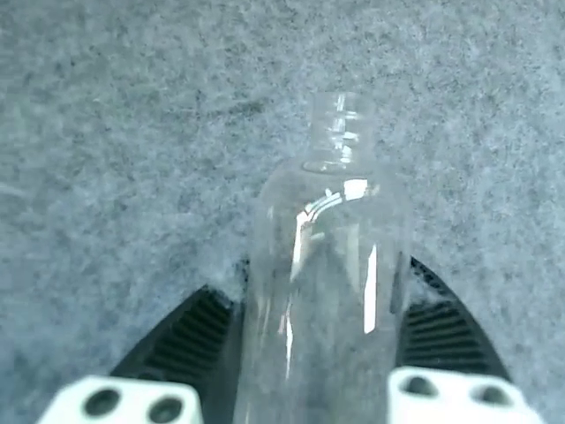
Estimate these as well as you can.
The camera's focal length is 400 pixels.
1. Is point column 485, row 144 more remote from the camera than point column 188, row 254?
yes
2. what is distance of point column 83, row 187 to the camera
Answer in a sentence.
In this image, the depth of point column 83, row 187 is roughly 11 cm.
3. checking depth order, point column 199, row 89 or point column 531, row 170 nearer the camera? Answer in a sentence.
Between point column 199, row 89 and point column 531, row 170, the one that comes first in depth is point column 199, row 89.
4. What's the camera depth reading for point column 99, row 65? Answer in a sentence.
The photo places point column 99, row 65 at a depth of 12 cm.
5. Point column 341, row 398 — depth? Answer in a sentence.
Relative to the camera, point column 341, row 398 sits at a depth of 12 cm.
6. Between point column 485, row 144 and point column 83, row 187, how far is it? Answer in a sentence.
The distance separating point column 83, row 187 and point column 485, row 144 is roughly 14 cm.
